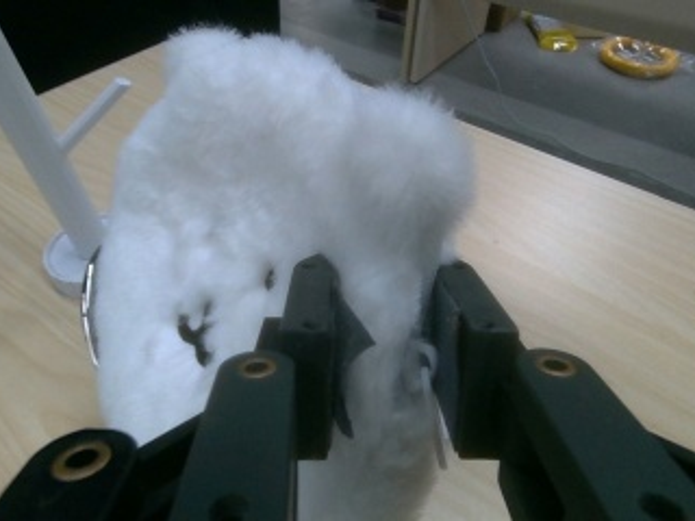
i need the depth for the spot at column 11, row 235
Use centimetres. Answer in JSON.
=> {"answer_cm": 30.5}
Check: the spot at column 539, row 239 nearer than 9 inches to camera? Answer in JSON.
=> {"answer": false}
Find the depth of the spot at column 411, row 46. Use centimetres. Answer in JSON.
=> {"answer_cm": 164.9}
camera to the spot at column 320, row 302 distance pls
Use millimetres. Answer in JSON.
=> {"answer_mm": 83}
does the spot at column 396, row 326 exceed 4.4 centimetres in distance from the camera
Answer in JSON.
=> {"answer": true}
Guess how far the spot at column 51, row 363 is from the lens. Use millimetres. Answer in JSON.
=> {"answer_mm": 243}
